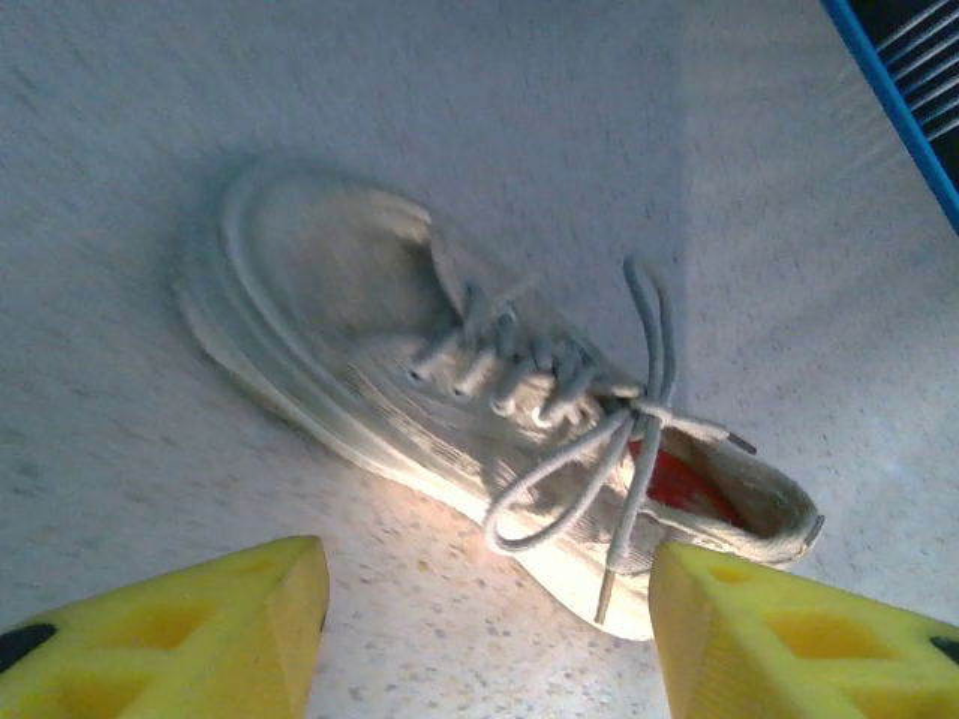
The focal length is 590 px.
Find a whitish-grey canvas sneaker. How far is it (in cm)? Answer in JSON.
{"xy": [345, 303], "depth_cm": 19.5}
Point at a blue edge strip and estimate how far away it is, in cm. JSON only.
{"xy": [857, 41], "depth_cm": 60.9}
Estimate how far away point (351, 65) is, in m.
0.281
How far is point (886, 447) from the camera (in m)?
0.383
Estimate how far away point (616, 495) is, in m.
0.197
